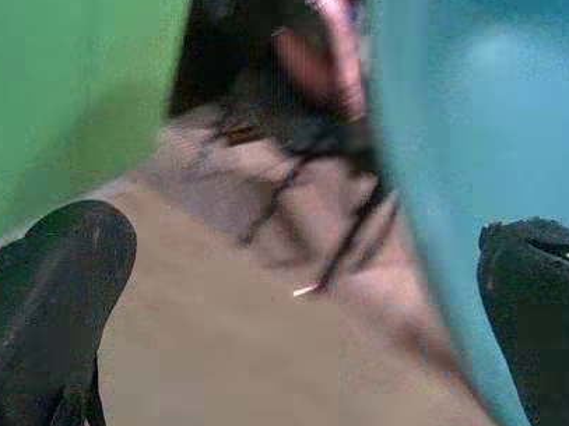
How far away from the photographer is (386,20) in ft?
0.412

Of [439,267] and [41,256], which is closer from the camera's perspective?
[41,256]

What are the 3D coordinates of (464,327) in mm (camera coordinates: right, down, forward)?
(32, 21, 106)

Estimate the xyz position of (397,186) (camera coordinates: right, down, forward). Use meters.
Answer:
(0.021, -0.005, 0.109)

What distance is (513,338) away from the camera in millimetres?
92

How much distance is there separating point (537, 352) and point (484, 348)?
0.019m

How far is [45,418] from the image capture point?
0.070 m

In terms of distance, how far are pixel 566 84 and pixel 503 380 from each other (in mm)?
130

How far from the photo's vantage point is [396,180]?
111mm

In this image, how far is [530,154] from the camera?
0.567ft

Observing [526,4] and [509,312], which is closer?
[509,312]

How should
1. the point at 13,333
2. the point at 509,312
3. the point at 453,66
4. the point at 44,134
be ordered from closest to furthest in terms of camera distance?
1. the point at 13,333
2. the point at 509,312
3. the point at 453,66
4. the point at 44,134

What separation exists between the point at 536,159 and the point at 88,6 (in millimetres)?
183

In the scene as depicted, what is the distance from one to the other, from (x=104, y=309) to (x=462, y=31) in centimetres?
13.2

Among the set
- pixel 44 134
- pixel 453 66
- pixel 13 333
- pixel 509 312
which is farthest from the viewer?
pixel 44 134

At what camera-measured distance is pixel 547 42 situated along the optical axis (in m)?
0.195

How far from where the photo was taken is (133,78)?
0.947 feet

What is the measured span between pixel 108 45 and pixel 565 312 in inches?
9.12

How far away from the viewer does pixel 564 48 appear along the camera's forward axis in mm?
198

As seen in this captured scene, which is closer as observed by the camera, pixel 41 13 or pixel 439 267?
pixel 439 267

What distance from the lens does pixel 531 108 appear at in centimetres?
18.1

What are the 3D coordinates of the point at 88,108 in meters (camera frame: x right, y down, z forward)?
(-0.095, -0.051, 0.269)
